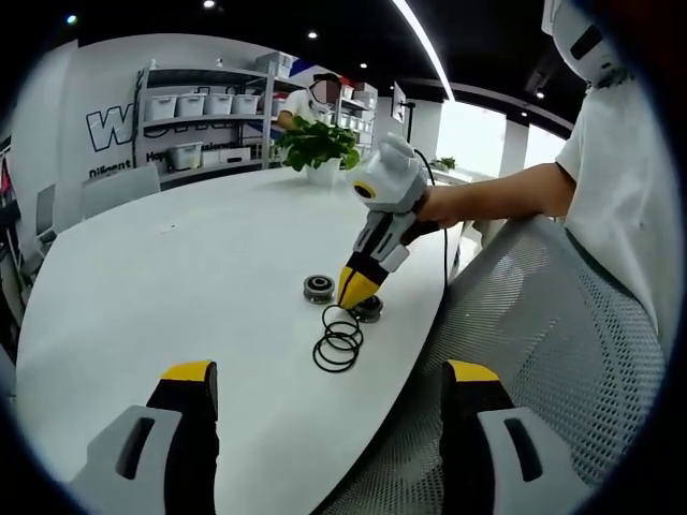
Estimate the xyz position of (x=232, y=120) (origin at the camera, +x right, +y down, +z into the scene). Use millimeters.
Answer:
(-1245, -1653, 2076)

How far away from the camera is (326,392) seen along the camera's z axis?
0.183 metres

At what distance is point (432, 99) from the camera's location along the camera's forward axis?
14.289 ft

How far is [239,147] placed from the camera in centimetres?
248.2

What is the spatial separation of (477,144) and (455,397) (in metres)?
6.109

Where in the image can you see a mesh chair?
(536,322)

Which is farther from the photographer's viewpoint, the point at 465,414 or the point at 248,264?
the point at 248,264

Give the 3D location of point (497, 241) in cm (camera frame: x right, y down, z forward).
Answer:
(25.3, -3.2, 29.8)

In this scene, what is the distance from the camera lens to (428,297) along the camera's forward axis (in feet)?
1.061

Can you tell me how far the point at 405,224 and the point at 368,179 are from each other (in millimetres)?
61

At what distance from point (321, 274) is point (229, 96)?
7.963ft

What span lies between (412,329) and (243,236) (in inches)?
14.46

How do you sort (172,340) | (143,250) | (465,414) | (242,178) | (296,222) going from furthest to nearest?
(242,178), (296,222), (143,250), (172,340), (465,414)

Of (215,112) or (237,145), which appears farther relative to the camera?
(237,145)

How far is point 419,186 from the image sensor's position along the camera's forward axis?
0.743 ft

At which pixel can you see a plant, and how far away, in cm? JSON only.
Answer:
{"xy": [318, 146], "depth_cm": 82.9}

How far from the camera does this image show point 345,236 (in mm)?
489

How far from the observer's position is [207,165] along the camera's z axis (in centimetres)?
204.8

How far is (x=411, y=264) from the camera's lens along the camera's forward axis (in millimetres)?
409
